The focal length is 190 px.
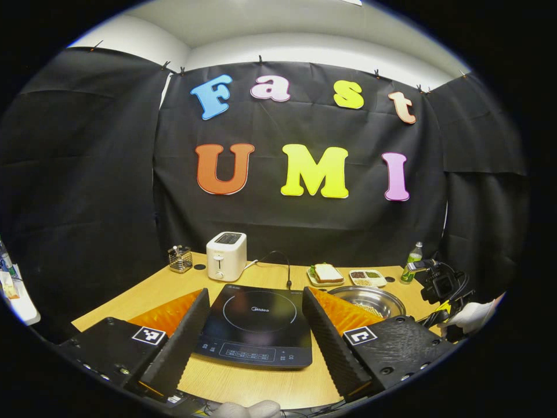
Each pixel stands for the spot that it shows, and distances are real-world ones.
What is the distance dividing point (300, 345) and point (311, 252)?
0.629 meters

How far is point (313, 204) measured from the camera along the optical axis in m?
0.901

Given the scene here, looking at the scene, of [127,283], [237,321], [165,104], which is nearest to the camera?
[237,321]

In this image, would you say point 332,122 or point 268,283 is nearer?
point 268,283

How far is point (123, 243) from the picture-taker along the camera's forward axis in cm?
64.8

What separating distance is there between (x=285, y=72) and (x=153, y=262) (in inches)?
59.52

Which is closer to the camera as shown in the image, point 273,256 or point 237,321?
point 237,321

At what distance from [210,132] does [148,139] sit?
34.5 centimetres

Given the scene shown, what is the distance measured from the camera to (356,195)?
89.0 cm

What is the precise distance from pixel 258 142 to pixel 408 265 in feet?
3.061

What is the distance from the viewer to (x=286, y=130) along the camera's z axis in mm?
891

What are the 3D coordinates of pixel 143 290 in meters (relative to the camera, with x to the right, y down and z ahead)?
(-0.437, 0.307, 0.433)

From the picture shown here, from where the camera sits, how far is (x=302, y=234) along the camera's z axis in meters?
0.895

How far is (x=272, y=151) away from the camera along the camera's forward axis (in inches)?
35.25

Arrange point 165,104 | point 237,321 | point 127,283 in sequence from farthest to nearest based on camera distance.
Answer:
point 165,104, point 127,283, point 237,321

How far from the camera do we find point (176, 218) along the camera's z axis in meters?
0.889

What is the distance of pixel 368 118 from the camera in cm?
87.4

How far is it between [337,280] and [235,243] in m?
0.416

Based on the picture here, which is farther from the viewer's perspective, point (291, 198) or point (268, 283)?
point (291, 198)

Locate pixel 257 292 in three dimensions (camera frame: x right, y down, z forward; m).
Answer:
(-0.057, 0.283, 0.503)

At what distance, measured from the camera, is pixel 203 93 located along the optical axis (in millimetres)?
844

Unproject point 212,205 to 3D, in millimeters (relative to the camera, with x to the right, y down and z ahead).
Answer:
(-333, -19, 890)

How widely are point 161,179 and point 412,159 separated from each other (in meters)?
1.416
